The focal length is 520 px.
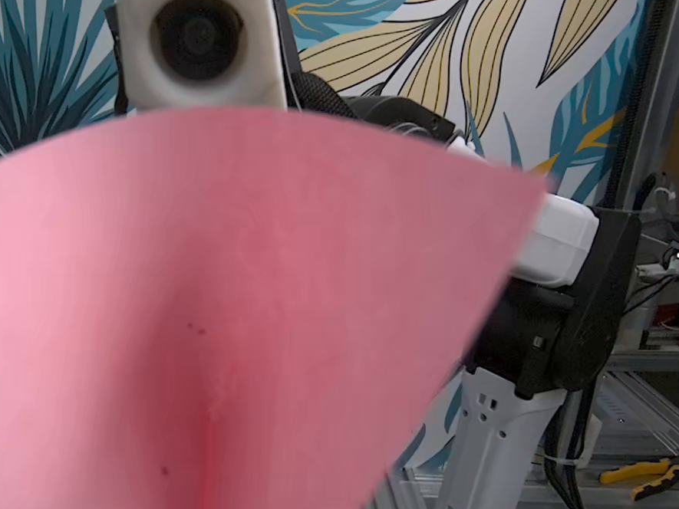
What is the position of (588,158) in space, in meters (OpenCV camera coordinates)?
(0.295, -0.107, 0.773)

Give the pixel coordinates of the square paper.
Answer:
(165, 353)

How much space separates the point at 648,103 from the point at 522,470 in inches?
18.08

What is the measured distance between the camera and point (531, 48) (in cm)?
72.1

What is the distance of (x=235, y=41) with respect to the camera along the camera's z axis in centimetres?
12.2

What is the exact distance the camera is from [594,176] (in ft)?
2.57

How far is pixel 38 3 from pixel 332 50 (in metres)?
0.37

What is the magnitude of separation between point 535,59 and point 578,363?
409 millimetres

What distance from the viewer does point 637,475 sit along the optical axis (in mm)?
919

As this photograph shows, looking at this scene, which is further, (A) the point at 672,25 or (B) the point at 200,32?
(A) the point at 672,25

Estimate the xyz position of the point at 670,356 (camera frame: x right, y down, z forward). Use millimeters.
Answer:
(663, 213, 1286)

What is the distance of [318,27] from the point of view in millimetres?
665

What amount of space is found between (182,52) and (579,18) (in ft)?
2.29

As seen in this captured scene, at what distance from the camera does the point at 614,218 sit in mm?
436

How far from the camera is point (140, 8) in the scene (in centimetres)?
10.9

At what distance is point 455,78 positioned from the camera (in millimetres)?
712

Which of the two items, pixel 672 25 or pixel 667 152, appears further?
pixel 667 152
